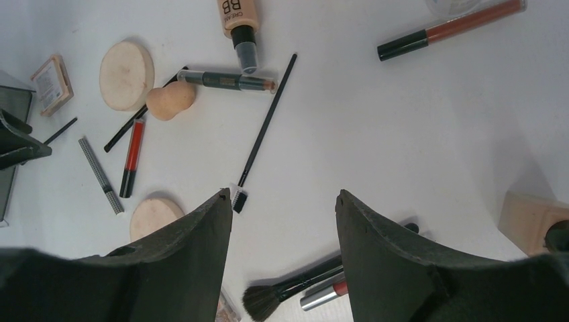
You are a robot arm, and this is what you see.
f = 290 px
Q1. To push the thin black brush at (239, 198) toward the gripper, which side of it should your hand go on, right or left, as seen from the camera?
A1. left

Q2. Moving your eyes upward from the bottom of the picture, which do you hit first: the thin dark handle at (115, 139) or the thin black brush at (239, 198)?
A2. the thin black brush

